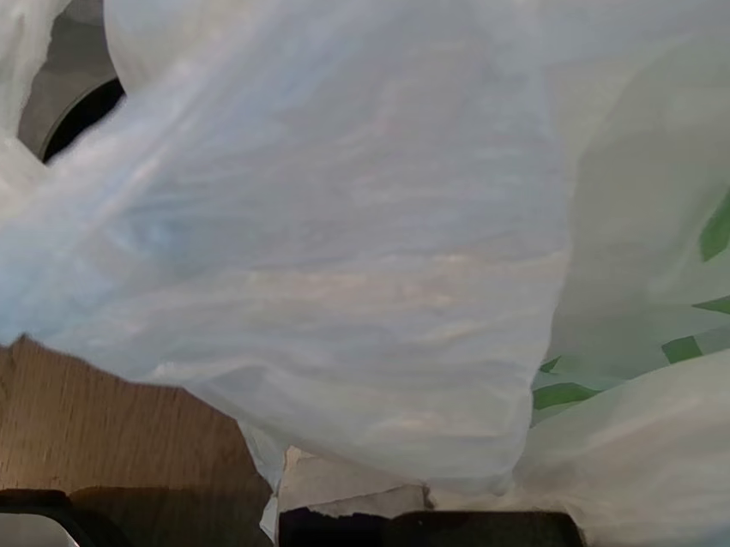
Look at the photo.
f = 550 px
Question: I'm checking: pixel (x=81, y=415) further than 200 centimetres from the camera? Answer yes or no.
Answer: No

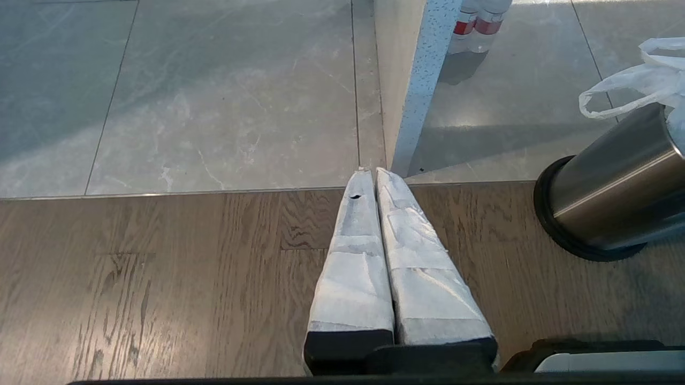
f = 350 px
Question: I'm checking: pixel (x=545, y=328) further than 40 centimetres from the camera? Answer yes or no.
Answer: Yes

